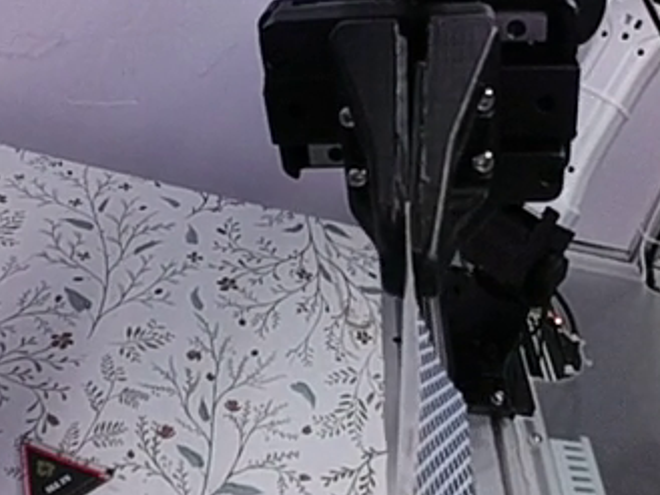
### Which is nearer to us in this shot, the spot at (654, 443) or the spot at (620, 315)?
spot at (654, 443)

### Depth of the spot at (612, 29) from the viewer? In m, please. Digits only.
0.474

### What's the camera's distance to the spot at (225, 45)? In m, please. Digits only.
0.702

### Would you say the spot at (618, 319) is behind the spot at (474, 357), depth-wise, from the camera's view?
yes

